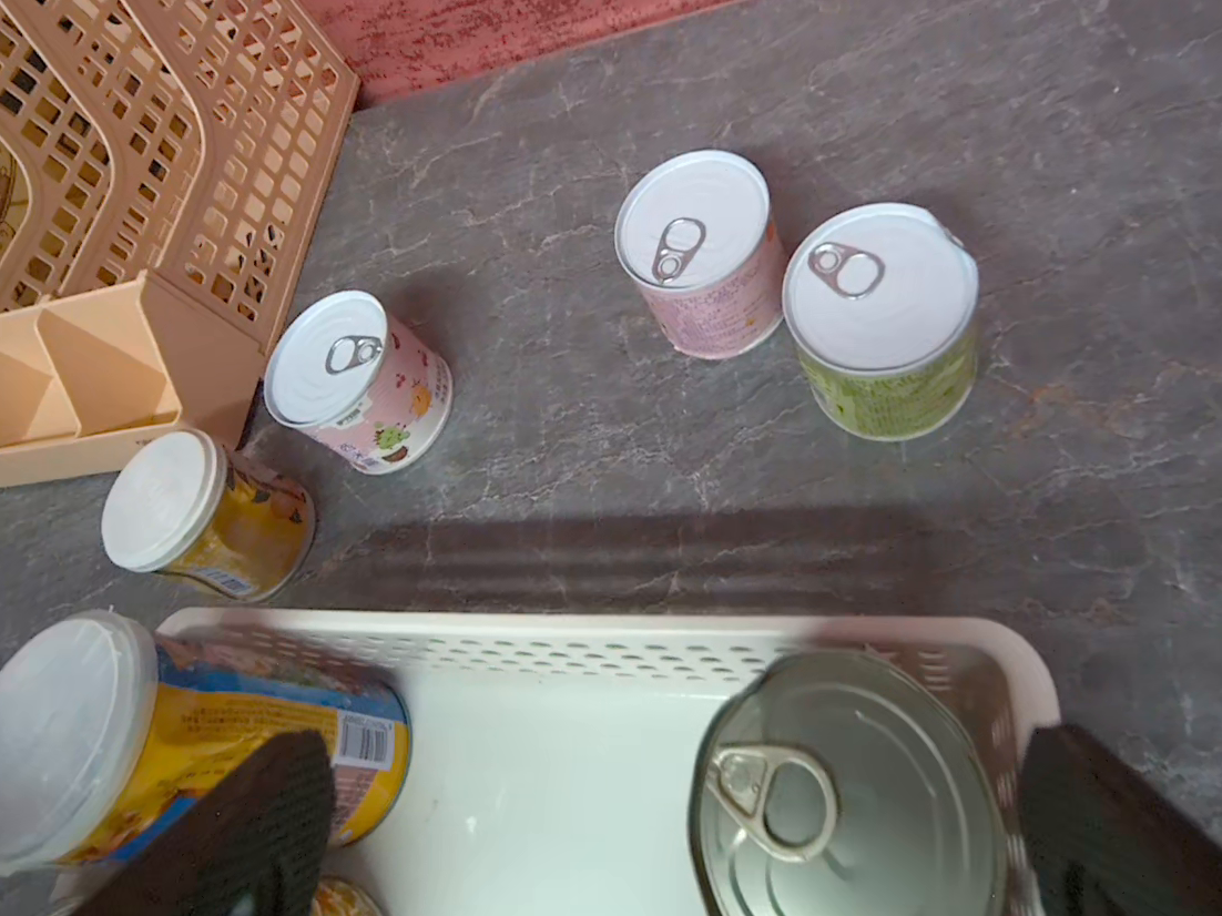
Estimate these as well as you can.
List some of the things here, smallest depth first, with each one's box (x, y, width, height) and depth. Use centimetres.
1. green can: [783, 203, 195, 238], 29.6 cm
2. pink can: [615, 150, 172, 209], 34.4 cm
3. small yellow container: [101, 429, 214, 174], 35.3 cm
4. yellow container white lid: [101, 429, 129, 143], 36.1 cm
5. pink can: [263, 291, 189, 184], 37.9 cm

